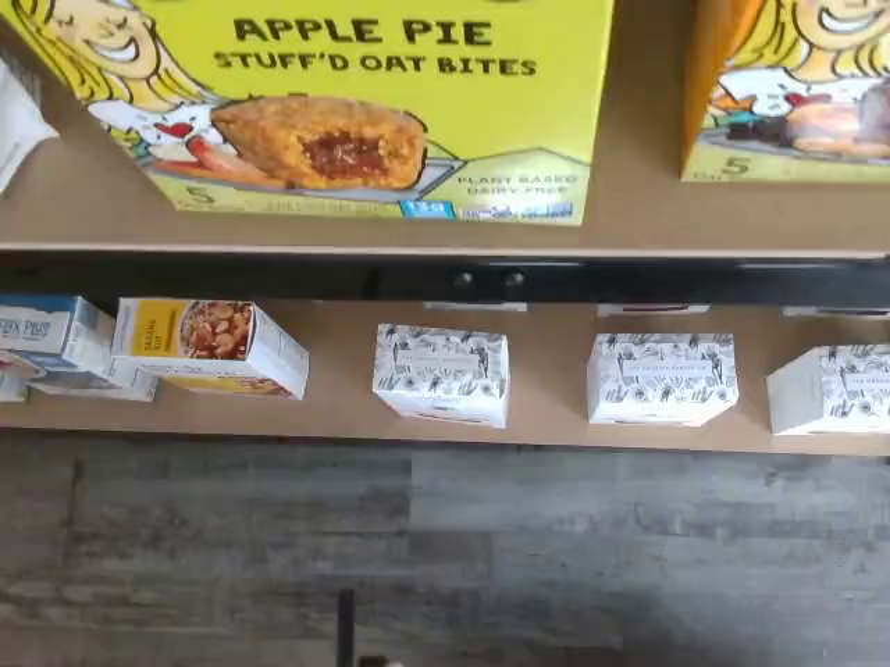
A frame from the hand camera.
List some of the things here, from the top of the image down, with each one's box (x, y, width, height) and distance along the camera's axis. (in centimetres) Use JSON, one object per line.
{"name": "yellow apple pie box", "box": [0, 0, 613, 225], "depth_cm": 23.9}
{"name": "yellow apple pie box", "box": [683, 0, 207, 182], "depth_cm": 24.2}
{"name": "blue and white box", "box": [0, 296, 157, 106], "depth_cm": 79.3}
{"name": "yellow and white box", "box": [113, 299, 196, 101], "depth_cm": 78.2}
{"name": "white patterned box", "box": [373, 324, 136, 104], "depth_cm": 77.2}
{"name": "white patterned box", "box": [587, 334, 151, 93], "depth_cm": 75.1}
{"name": "white patterned box", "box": [766, 345, 124, 90], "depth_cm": 73.6}

